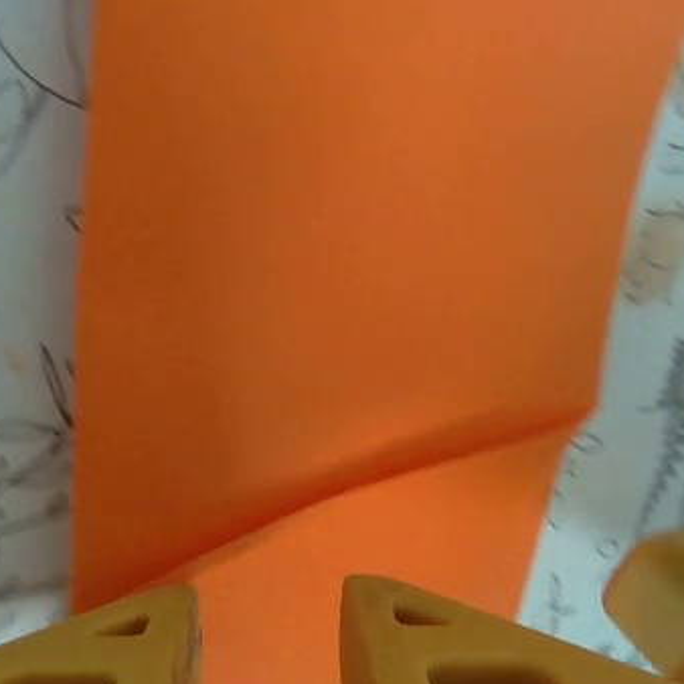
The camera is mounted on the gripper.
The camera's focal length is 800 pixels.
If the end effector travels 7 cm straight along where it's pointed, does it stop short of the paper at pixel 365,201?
no
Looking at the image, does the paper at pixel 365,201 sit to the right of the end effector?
yes
